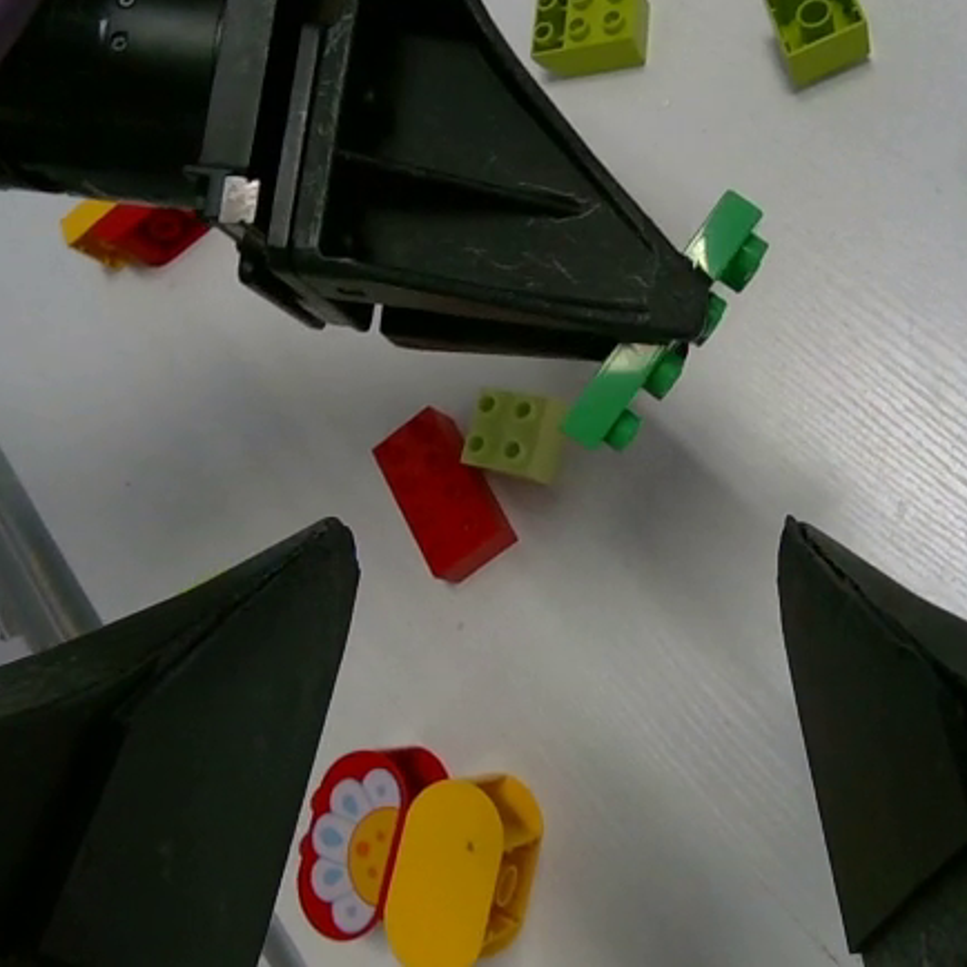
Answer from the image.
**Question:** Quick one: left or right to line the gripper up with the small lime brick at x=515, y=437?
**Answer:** Left

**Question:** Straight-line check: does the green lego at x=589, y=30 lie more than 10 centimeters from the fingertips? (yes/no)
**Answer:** Yes

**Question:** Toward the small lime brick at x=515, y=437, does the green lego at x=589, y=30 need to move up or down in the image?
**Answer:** Down

